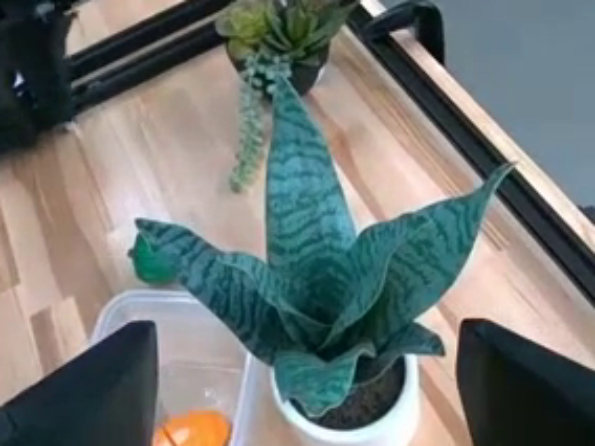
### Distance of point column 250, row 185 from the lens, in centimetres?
63.1 centimetres, roughly.

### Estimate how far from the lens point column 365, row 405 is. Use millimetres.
It's 427 millimetres away.

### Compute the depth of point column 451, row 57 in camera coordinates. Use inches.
Estimated at 73.7 inches.

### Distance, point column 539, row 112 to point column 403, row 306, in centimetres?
Looks like 148.7 centimetres.

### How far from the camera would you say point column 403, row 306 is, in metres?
About 0.369 metres.

